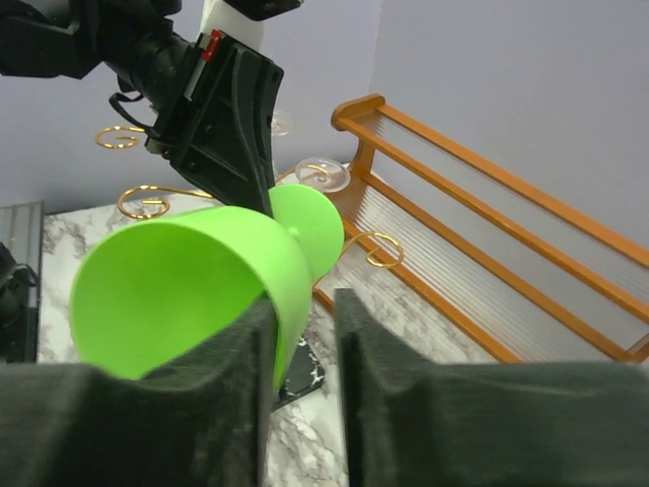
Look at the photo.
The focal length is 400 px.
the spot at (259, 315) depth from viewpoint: 113 mm.
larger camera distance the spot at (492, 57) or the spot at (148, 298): The spot at (492, 57).
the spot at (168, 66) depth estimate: 282 mm.
